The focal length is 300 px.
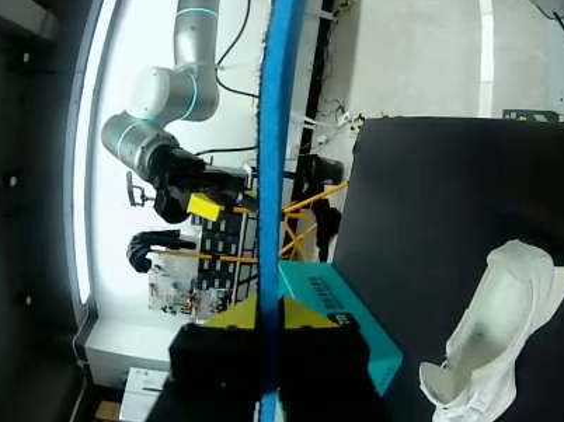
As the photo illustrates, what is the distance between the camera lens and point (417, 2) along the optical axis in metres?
1.440

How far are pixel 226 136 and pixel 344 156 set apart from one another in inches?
50.13

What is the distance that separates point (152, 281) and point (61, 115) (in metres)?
2.210

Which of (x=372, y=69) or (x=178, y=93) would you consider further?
(x=372, y=69)

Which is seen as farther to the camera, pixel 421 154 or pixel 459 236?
pixel 421 154

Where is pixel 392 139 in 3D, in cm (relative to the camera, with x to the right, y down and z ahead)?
(23.4, -14.8, 58.2)

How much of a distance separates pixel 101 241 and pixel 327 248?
2.592 meters

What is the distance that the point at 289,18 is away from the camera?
65 millimetres

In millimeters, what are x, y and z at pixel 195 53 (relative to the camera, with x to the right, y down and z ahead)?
(-183, -335, 549)

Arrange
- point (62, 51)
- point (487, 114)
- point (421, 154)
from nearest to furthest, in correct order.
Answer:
point (421, 154) < point (487, 114) < point (62, 51)

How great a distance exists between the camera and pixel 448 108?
1.295m

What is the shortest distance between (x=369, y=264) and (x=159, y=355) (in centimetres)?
339.9

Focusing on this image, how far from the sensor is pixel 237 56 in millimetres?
2828

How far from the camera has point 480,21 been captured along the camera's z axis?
38.43 inches

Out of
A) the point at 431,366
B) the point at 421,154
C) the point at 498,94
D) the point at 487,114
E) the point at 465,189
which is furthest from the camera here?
the point at 487,114

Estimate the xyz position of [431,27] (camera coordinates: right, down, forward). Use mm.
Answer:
(917, -1079, 1355)

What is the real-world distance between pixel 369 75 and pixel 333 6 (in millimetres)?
1497

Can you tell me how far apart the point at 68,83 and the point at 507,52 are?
347.1cm

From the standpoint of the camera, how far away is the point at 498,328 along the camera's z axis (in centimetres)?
22.8

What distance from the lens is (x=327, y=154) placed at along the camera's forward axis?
2.871 m

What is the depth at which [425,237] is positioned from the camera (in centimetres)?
46.3

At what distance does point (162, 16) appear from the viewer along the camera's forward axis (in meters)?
2.460

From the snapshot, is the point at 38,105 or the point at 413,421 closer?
the point at 413,421
